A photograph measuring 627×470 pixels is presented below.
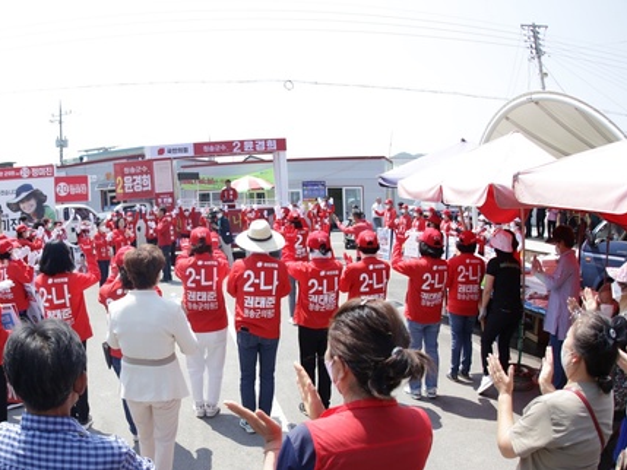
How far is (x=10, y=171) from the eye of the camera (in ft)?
70.0

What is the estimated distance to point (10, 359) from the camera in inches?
70.6

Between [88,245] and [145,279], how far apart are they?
8.95 meters

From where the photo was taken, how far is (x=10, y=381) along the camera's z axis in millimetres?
1797

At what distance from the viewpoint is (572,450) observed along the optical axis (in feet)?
8.14

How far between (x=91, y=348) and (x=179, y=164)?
31.8 meters

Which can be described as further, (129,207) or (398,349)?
(129,207)

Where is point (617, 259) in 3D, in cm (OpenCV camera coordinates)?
(588, 49, 1141)

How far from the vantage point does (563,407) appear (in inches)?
97.9

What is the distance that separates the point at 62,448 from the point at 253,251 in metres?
3.69

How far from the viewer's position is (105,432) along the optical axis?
5.40 m

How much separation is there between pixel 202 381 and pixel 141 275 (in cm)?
239

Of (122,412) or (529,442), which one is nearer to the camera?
(529,442)

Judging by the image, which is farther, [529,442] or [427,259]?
[427,259]

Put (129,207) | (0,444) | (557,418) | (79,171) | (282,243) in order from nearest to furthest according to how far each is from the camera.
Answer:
(0,444) → (557,418) → (282,243) → (129,207) → (79,171)

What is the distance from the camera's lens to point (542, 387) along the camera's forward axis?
2.86 m

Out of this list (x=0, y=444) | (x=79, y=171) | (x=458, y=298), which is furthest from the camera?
(x=79, y=171)

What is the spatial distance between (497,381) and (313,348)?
3.00m

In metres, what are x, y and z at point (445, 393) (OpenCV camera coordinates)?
(1.54, 1.88, 6.68)

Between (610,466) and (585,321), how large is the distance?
7.63 ft

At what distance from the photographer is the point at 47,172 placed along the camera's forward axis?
21351 mm

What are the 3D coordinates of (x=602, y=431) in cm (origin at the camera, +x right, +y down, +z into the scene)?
(127, 87, 255)

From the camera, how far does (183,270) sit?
5.35 m
